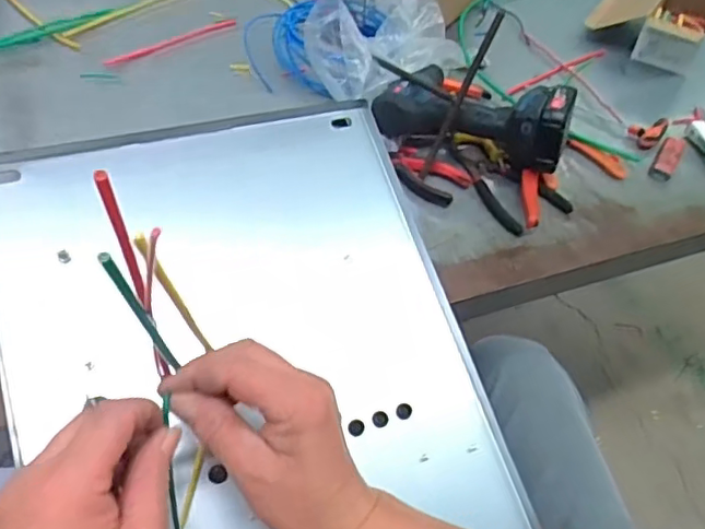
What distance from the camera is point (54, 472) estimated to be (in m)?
0.299

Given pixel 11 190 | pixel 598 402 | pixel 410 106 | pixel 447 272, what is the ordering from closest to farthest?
1. pixel 11 190
2. pixel 447 272
3. pixel 410 106
4. pixel 598 402

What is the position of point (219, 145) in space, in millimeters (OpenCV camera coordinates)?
(-114, -102, 555)

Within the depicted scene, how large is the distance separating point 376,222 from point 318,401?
0.737 ft

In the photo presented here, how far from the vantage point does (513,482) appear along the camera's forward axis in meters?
0.491

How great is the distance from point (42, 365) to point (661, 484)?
1137 mm

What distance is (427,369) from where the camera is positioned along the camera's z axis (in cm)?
51.8

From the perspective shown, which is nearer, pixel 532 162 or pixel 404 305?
pixel 404 305

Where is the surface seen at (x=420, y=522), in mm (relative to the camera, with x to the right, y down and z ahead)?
(40, 154, 385)

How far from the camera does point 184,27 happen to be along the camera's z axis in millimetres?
916

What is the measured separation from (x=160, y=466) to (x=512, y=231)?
0.459 meters

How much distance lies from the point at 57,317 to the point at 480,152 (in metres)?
0.502

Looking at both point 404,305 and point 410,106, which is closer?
point 404,305

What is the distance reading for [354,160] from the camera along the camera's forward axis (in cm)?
57.4

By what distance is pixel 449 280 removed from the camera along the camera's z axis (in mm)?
625

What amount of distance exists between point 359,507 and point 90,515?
0.490 ft

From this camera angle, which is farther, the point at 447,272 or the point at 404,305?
the point at 447,272

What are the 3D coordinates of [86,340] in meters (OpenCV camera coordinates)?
(-0.191, 0.055, 0.466)

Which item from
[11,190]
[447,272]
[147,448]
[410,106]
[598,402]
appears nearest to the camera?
[147,448]

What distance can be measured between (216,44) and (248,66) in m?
0.066

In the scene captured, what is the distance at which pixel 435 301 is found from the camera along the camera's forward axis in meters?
0.531

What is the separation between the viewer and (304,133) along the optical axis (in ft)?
1.896

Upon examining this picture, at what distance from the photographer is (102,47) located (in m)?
0.859
